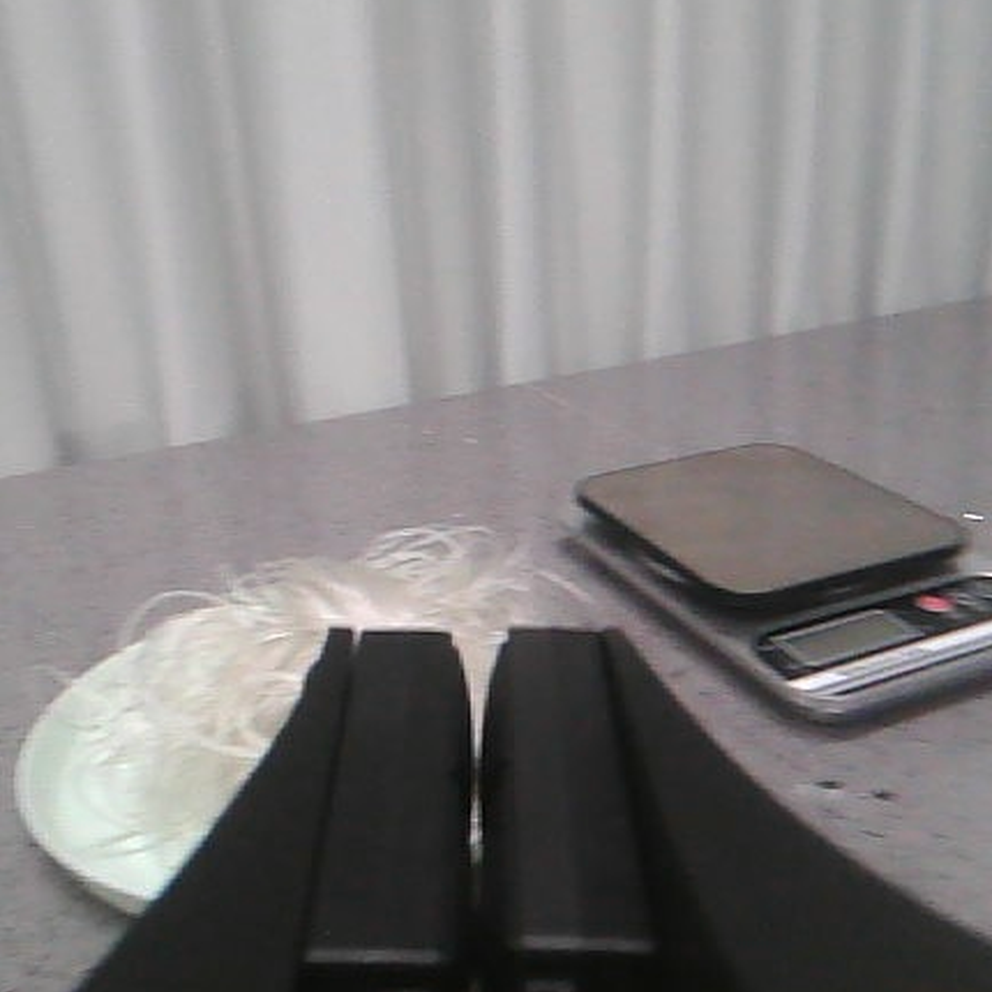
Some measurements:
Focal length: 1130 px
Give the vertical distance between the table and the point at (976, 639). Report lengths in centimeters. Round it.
2 centimetres
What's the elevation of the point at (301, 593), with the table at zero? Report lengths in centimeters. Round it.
7 centimetres
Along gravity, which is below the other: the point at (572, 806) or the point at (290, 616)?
The point at (290, 616)
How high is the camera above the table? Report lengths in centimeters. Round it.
25 centimetres
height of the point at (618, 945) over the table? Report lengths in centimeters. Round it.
19 centimetres
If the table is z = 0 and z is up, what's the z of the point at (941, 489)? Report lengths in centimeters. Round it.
0 centimetres
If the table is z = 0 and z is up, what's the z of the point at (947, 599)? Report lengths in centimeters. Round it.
2 centimetres
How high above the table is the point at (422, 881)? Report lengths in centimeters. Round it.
19 centimetres
